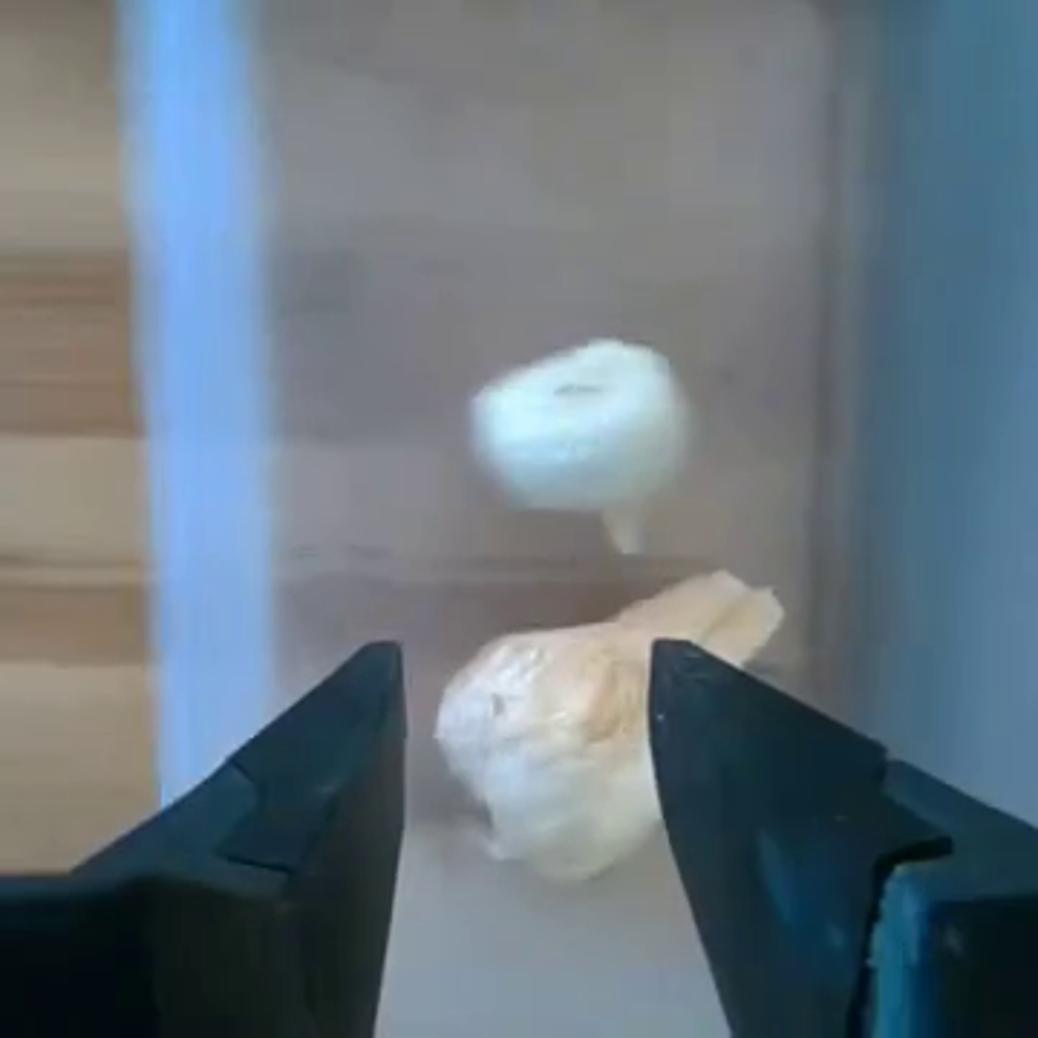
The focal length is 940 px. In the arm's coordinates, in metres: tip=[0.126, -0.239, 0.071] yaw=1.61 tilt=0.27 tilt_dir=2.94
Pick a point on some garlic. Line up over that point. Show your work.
Garlic: pixel (583, 428)
Going straight down, the gripper lands at: (483, 577)
Error right in the picture ~ 0.018 m
Error up in the picture ~ 0.029 m
Picture right, in the arm's axes = (cos(yaw), sin(yaw)) = (cos(1.61), sin(1.61)) = (-0.039, 0.999)
Picture up, in the arm's axes = (-sin(yaw), cos(yaw)) = (-0.999, -0.039)
Move = error right * picture right + error up * picture up = 0.018 * (-0.039, 0.999) + 0.029 * (-0.999, -0.039) = (-0.030, 0.017) m
Goal = tip + move = (0.126, -0.239) + (-0.030, 0.017) = (0.096, -0.222) m
Distance to move = sqrt((-0.030)**2 + 0.017**2) = 0.034 m
Lined up already (within 0.02 m)? 0.034 >= 0.02, so no
